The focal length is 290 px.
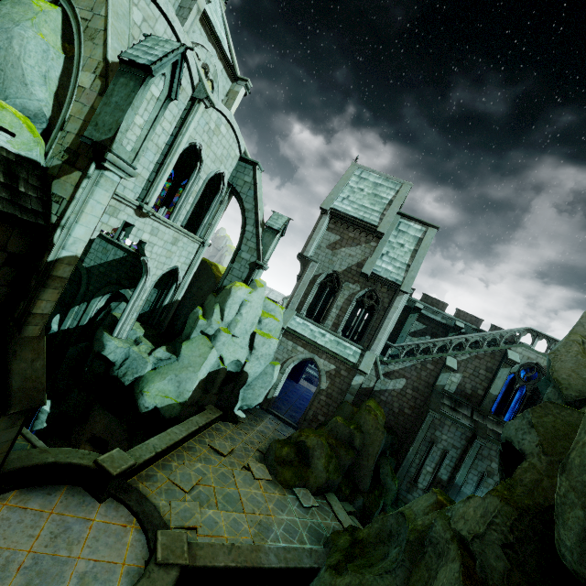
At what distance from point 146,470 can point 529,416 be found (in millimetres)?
12906

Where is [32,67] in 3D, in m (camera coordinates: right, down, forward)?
(-6.87, -5.95, 7.72)

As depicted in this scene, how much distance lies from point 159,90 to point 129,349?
13.7 m

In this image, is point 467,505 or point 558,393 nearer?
point 467,505

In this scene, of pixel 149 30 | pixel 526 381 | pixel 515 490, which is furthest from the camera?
pixel 526 381

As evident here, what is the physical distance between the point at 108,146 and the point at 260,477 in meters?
14.4

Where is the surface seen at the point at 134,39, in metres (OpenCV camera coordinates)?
(-5.98, -9.53, 11.03)

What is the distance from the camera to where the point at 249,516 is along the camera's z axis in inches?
453

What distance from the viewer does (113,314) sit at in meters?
18.7

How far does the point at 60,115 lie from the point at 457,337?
23.7m

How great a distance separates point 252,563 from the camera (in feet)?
29.5

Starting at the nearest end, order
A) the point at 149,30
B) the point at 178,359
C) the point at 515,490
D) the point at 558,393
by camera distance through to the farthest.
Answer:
the point at 515,490, the point at 558,393, the point at 149,30, the point at 178,359

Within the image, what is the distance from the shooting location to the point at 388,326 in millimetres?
21438

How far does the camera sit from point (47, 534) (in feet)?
25.6

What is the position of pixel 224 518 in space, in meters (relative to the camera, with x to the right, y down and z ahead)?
(-2.53, 8.38, 10.88)

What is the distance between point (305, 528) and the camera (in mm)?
12406

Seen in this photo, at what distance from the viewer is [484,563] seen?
5.95 m

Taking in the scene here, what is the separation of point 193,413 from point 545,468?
15182mm

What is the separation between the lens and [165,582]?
23.7ft

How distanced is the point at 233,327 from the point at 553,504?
14.6m

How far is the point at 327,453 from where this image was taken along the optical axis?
16000mm

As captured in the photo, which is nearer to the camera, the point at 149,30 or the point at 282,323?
the point at 149,30

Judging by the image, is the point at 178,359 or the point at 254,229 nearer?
the point at 178,359
